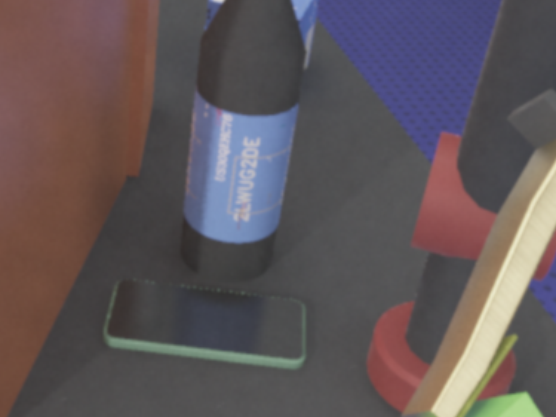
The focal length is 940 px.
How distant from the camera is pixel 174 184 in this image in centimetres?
84.7

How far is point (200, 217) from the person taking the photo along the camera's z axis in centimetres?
71.7

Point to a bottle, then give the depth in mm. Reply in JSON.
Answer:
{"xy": [246, 101], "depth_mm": 652}

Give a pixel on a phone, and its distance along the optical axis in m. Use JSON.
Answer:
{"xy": [206, 324], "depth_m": 0.686}

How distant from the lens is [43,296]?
634 millimetres

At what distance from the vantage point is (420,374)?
24.99 inches

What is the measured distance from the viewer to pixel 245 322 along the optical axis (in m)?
0.69

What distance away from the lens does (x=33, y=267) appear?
1.957 feet
